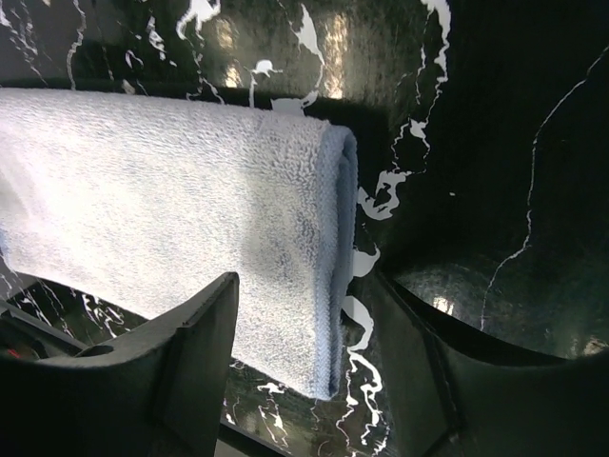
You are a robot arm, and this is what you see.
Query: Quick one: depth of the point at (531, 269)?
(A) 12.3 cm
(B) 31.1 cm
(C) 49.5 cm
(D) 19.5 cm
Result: (A) 12.3 cm
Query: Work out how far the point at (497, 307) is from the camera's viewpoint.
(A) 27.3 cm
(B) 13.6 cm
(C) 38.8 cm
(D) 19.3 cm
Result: (B) 13.6 cm
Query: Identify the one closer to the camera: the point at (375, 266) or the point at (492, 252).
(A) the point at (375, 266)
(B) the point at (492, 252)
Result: (B) the point at (492, 252)
